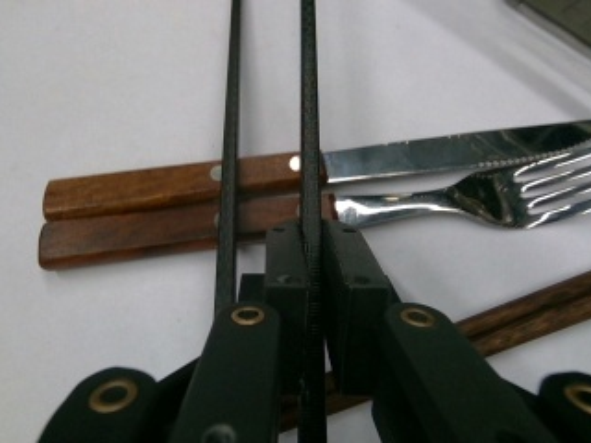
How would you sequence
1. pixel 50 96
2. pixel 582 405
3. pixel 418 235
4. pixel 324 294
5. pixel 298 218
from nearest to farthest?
pixel 582 405
pixel 324 294
pixel 298 218
pixel 418 235
pixel 50 96

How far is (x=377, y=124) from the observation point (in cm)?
15.6

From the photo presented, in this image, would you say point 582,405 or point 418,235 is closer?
point 582,405

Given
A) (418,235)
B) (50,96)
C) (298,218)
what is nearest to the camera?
(298,218)

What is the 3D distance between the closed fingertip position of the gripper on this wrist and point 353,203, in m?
0.03

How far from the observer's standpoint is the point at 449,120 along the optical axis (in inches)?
6.15

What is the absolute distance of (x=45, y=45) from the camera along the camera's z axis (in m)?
0.18

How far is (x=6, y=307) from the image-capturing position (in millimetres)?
123

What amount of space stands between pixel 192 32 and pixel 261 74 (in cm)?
4.2

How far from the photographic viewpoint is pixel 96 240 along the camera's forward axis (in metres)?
0.12

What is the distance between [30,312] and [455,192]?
0.14 meters

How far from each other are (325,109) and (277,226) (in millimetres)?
74

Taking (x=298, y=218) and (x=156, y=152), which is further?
(x=156, y=152)

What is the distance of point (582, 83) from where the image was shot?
165 millimetres

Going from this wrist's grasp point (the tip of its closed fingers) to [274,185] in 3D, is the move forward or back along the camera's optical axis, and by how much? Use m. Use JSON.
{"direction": "forward", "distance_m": 0.022}

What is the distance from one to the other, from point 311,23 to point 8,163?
130mm

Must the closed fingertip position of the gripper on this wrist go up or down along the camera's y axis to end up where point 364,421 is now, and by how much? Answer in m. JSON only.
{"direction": "down", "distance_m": 0.040}

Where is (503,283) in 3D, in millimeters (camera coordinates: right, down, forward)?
(64, 19, 129)

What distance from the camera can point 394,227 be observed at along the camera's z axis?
0.14m

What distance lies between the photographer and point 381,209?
0.440ft

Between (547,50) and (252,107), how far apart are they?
0.12 m

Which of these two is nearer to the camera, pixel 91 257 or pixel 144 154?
pixel 91 257

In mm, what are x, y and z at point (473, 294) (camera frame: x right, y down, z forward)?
(55, 22, 127)

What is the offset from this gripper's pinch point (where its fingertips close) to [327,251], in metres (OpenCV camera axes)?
(0.006, 0.000, -0.022)

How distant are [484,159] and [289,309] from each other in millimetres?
105

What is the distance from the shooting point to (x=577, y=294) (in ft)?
0.41

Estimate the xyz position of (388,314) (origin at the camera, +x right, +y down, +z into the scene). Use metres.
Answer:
(0.016, 0.016, 0.069)
